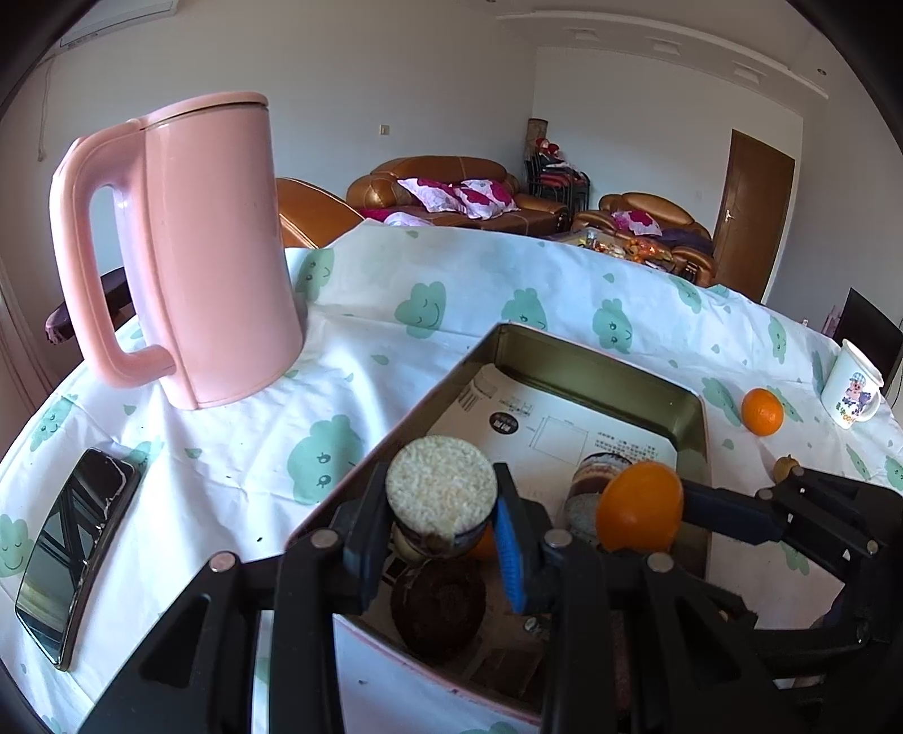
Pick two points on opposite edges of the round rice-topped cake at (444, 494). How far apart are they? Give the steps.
Physical span ~ 3.2 cm
Edge pixels: (391, 509), (496, 480)
Span in pixels = sqrt((496 - 391)**2 + (509 - 480)**2) = 109 px
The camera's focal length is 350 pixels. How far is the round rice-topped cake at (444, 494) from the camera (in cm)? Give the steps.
Distance from the camera = focal length * physical span / span in pixels = 350 * 3.2 / 109 = 10.3 cm
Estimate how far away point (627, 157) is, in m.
2.95
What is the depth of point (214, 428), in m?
0.20
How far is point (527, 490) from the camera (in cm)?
17.4
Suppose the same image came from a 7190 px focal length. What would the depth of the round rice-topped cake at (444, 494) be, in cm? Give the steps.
Distance from the camera = focal length * physical span / span in pixels = 7190 * 3.2 / 109 = 211.1 cm
